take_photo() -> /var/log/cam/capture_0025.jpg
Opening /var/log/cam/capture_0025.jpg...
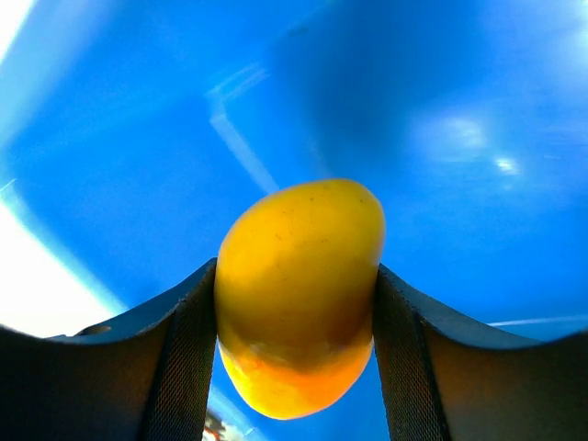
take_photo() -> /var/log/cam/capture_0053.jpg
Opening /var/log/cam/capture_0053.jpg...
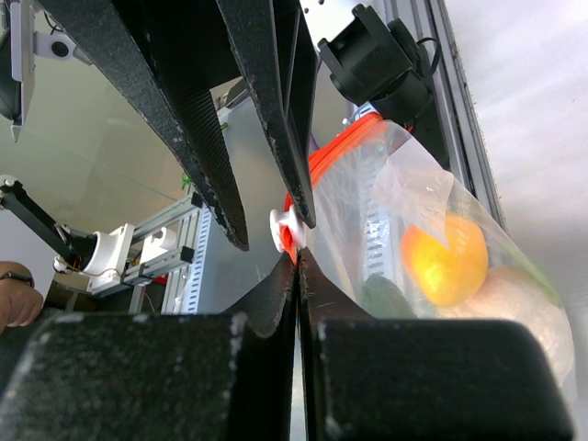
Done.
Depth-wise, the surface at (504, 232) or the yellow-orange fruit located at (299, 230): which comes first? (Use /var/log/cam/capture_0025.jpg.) The yellow-orange fruit located at (299, 230)
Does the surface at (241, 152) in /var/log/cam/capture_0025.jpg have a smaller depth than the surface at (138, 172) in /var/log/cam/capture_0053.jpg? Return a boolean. True
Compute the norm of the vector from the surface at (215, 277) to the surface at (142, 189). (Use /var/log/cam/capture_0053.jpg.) 1.100 m
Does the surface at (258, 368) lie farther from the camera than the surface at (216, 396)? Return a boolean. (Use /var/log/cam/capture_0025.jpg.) False
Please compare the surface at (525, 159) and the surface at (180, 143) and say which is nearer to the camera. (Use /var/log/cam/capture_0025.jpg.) The surface at (525, 159)
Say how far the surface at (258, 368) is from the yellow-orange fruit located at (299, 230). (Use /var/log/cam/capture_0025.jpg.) 0.047 m
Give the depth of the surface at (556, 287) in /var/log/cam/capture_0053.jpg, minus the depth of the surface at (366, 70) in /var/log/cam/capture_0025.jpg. 0.120 m
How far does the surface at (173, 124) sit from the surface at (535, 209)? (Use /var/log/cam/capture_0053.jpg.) 0.328 m
